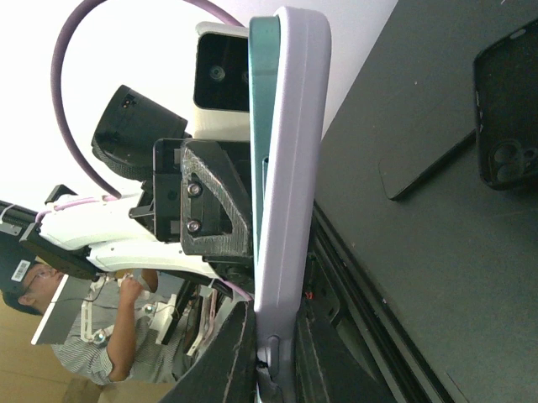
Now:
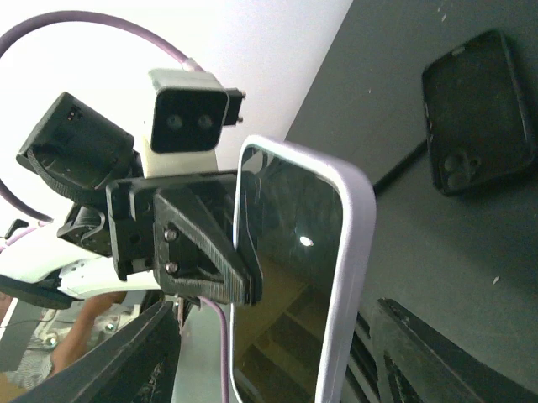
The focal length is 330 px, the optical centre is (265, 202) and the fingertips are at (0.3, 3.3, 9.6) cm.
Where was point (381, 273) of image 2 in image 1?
[417, 270]
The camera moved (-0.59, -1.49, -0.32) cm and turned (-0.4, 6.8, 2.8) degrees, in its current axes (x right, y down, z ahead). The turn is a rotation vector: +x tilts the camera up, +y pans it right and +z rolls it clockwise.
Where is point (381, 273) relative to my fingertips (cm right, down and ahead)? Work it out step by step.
Match in image 1: (417, 270)
Lens distortion: small
Without the rotation = (417, 270) rotated by (0.4, -6.8, -2.8) degrees = (375, 258)
Disparity in y = 258 - 273 = -15 px
Pixels from centre = 258 - 202 = 56 px
Depth = (focal length · move down - pixels from centre · move ahead) / disparity = (330 · (-1.49) - 56 · (-0.32)) / (-15) = (-491.7 - (-17.92)) / (-15) = -473.78 / (-15) = 31.6 cm
Right of the camera = (x - centre x) · depth / focal length = (381 - 265) · 31.6 / 330 = 11.1 cm
Down from the camera = (y - centre y) · depth / focal length = (273 - 202) · 31.6 / 330 = 6.8 cm
From the fingertips = (right, down, depth) - fingertips = (11.1, 6.8, 31.6) - (0.3, 3.3, 9.6) = (10.8, 3.5, 22.0) cm
Between the fingers? no
